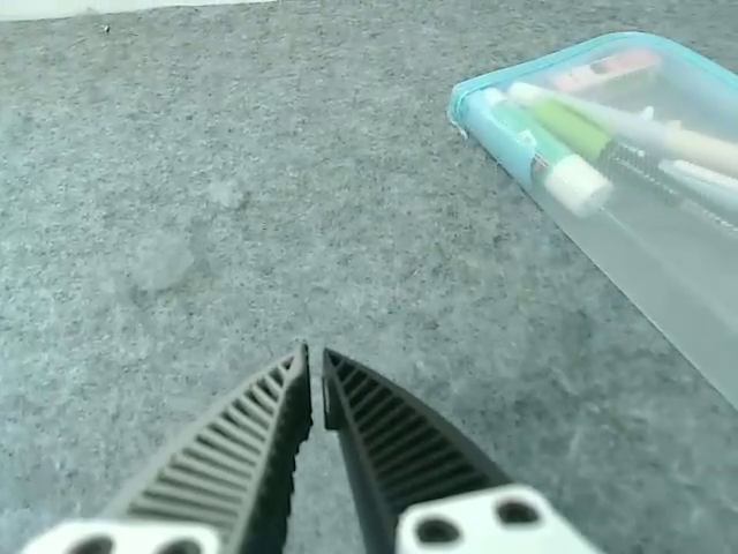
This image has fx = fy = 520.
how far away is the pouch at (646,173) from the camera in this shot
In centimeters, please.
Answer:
It's 21.9 centimeters away.
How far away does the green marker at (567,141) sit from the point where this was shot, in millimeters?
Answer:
226 millimeters.
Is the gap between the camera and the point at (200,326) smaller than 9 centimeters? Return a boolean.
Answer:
false
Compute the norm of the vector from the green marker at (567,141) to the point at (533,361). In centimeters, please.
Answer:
~10.3 centimeters
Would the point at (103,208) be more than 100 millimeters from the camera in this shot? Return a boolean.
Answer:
true
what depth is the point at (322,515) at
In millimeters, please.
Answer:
Somewhere near 164 millimeters.
